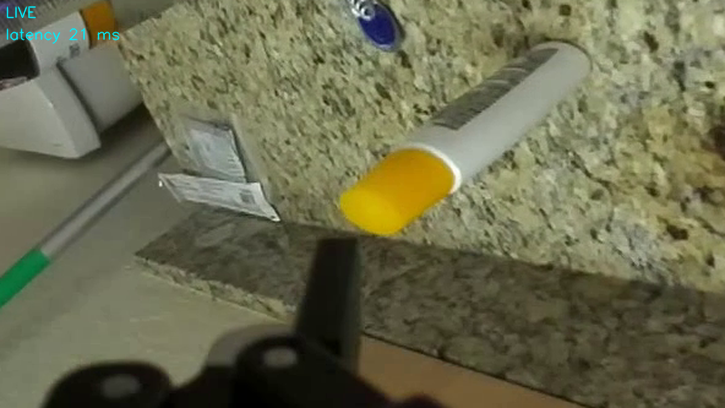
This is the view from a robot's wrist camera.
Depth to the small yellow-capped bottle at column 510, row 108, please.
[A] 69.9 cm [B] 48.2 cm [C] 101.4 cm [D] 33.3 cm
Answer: D
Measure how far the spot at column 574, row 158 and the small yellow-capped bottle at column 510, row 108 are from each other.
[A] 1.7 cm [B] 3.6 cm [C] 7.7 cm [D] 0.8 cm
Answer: C
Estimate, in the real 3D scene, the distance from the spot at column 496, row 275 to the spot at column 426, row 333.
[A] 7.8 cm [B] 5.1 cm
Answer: B
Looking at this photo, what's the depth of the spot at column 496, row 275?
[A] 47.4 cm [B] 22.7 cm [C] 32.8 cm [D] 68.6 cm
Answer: A
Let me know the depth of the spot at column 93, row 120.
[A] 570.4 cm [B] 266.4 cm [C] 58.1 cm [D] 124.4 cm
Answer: D
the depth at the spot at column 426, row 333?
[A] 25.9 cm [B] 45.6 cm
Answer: B
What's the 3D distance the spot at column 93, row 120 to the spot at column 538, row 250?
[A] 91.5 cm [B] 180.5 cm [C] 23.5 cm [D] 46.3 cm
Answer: A
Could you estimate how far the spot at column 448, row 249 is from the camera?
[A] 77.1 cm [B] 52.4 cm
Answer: B
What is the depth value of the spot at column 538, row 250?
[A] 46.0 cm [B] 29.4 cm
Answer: A
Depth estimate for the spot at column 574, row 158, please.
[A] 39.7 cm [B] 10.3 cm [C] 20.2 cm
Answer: A
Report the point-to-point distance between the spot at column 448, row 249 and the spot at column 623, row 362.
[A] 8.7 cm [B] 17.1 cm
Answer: B
